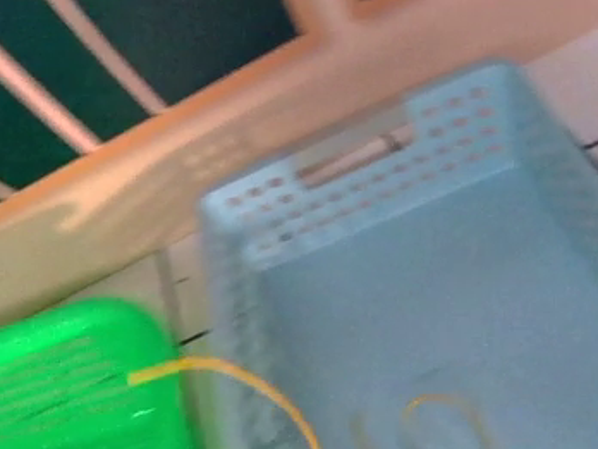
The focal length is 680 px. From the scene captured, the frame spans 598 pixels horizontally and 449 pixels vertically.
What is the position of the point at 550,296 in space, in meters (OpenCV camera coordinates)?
(0.141, 0.041, 0.396)

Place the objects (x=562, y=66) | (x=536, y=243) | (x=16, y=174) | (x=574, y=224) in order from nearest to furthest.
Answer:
(x=574, y=224), (x=536, y=243), (x=16, y=174), (x=562, y=66)

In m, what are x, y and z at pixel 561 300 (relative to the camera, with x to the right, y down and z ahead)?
(0.145, 0.043, 0.392)

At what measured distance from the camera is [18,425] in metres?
0.451

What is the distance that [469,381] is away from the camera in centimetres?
38.1

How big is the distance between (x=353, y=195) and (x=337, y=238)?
1.37 inches

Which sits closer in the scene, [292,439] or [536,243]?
[292,439]

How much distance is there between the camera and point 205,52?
0.439 m

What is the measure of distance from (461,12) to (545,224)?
0.156 m

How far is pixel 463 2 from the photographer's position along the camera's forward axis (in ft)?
1.537

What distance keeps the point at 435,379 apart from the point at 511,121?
16.5 centimetres

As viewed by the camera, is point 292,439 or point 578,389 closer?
point 578,389

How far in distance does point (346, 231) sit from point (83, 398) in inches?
8.21

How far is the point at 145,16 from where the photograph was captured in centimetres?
41.2

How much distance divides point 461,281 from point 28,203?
0.996 ft

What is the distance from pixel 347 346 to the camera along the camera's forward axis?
421 millimetres

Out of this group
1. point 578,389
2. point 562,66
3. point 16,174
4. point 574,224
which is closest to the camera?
point 578,389

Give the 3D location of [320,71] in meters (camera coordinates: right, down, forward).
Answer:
(0.014, -0.105, 0.474)

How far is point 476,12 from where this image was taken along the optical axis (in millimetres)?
478

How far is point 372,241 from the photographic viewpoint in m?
0.462

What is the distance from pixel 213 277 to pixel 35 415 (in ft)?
0.562

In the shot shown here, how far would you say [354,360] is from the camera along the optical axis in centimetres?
41.3
